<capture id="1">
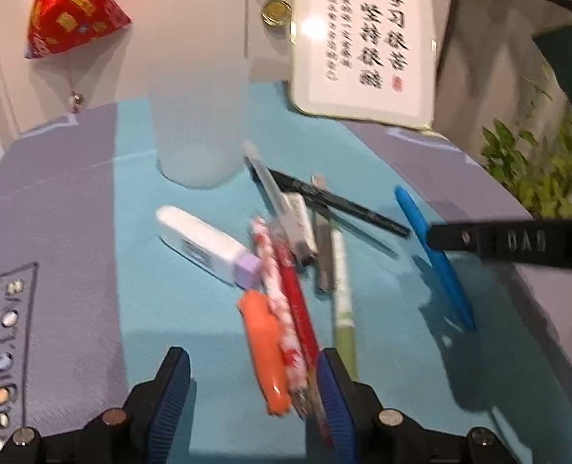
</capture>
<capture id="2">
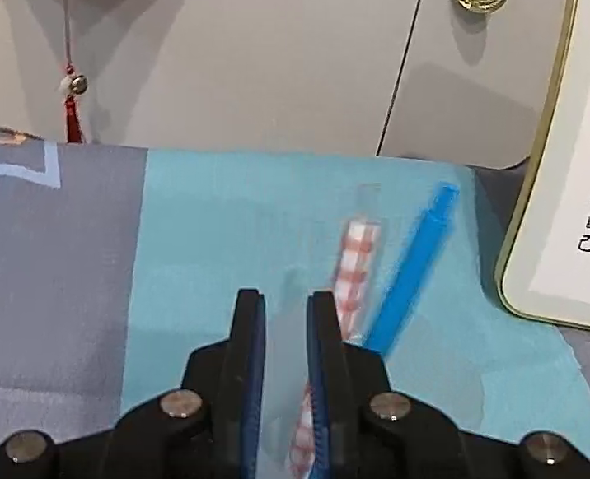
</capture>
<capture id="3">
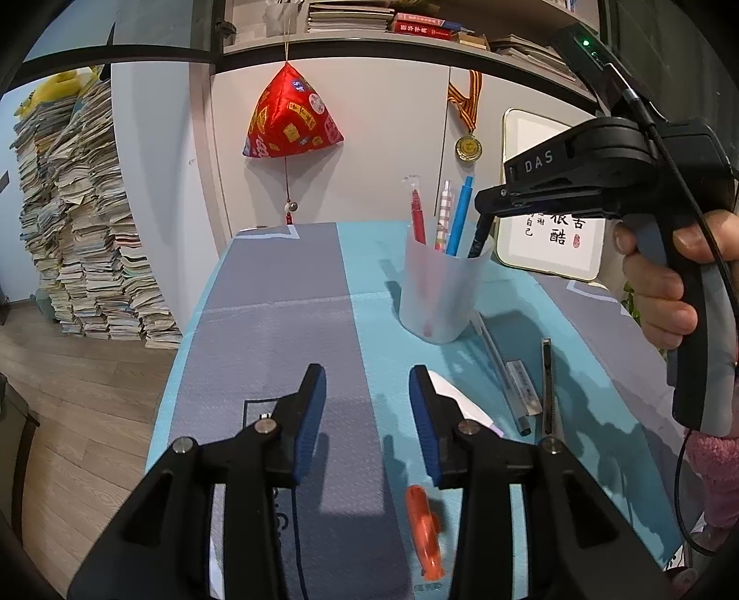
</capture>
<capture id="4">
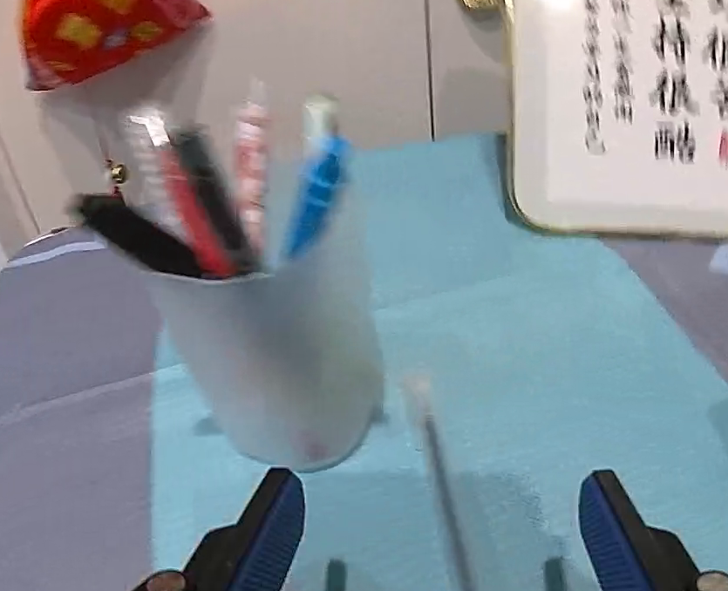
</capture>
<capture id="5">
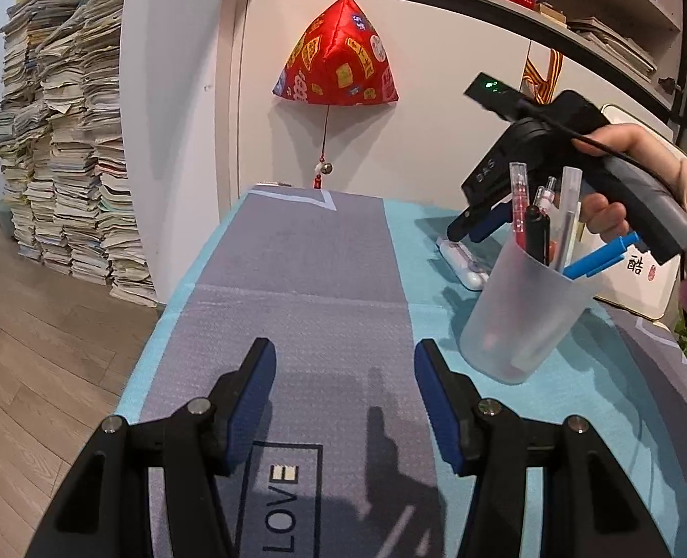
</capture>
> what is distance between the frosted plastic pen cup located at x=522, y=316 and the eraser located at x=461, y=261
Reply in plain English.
Best guess: 12.5 cm.
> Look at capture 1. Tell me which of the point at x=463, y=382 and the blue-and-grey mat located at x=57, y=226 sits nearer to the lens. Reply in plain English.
The point at x=463, y=382 is closest.
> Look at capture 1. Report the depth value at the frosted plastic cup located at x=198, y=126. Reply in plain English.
Around 21.8 cm.
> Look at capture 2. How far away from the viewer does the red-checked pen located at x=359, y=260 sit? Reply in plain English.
Roughly 15.1 cm.
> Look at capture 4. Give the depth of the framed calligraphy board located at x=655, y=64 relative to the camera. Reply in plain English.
Roughly 25.8 cm.
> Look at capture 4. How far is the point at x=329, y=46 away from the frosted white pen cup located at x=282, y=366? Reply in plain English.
Straight line: 47.6 cm.
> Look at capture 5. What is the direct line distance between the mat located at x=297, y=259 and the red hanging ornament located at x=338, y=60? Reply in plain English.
It comes to 26.3 cm.
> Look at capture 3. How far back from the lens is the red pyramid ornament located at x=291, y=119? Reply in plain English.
38.0 cm or so.
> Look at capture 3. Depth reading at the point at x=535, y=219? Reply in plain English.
The camera is 34.4 cm from the point at x=535, y=219.
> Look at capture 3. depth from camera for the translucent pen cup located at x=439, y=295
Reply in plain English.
The depth is 22.6 cm.
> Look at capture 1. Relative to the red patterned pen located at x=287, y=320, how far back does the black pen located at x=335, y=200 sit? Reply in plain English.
About 6.9 cm further away.
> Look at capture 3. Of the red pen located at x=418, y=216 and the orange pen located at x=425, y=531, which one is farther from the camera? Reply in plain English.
Farther: the red pen
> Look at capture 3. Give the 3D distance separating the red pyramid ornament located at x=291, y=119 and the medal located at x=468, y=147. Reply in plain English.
Approximately 40.1 cm.
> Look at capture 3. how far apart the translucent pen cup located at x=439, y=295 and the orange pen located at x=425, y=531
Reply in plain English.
Just about 17.5 cm.
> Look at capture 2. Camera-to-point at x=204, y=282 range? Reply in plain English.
Depth: 27.7 cm.
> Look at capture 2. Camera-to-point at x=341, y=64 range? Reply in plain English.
The depth is 53.6 cm.
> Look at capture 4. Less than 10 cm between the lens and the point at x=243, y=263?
No.
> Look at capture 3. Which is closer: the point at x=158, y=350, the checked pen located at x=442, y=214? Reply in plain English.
The checked pen located at x=442, y=214 is the nearer one.
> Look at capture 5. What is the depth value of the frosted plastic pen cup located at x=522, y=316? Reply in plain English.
Somewhere near 16.4 cm.
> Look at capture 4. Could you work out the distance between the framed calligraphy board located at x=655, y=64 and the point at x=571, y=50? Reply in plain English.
~5.1 cm
